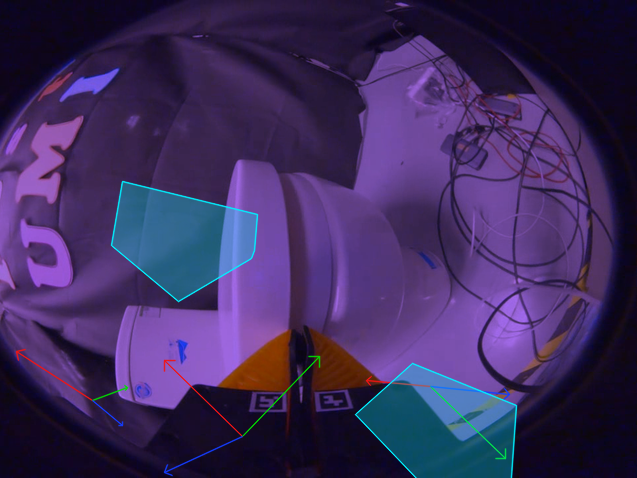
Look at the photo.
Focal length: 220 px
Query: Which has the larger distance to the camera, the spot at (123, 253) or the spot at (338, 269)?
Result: The spot at (123, 253) lies farther out.
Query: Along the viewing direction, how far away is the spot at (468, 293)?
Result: It's roughly 30.3 centimeters from the lens.
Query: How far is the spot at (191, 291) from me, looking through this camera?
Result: I'd estimate 61.7 centimeters.
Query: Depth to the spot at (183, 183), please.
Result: About 55.9 centimeters from the camera.
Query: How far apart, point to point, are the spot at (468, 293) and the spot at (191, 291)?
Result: Estimated: 76.1 centimeters.
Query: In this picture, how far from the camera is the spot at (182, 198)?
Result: 56.6 centimeters, roughly.
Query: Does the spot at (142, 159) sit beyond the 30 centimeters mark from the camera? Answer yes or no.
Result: yes
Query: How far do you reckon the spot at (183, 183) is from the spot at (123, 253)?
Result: Looks like 33.5 centimeters.
